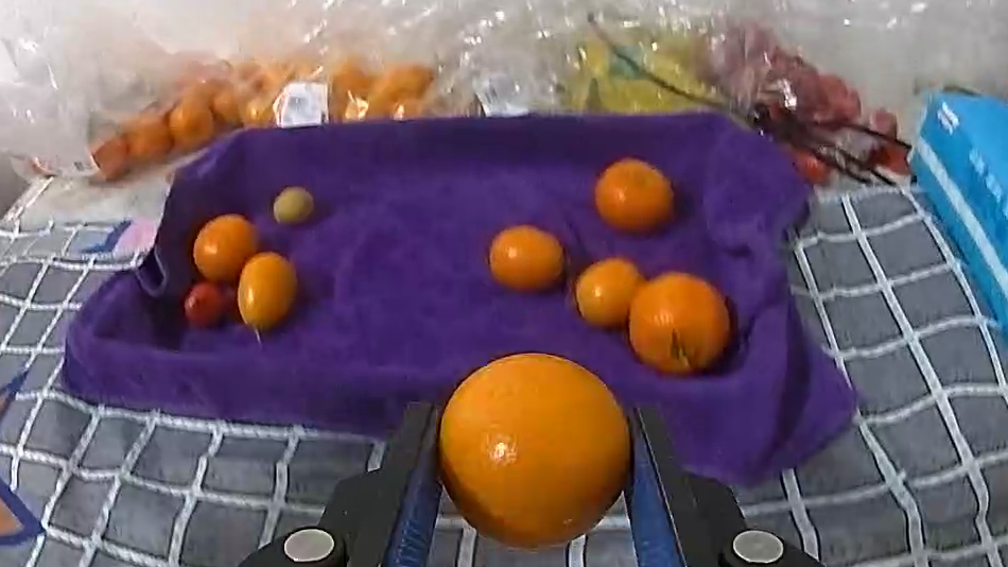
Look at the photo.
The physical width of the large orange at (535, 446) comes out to 3.2 centimeters.
